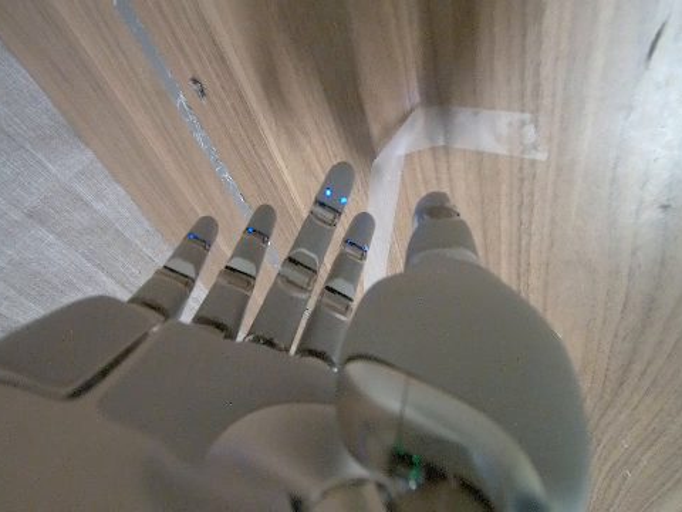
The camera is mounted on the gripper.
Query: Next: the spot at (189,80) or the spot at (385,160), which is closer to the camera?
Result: the spot at (385,160)
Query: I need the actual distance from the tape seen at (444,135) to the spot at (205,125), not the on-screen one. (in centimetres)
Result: around 18.7 centimeters
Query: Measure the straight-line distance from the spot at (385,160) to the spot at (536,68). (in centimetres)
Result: around 7.5 centimeters
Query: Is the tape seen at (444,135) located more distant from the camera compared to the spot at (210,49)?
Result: no
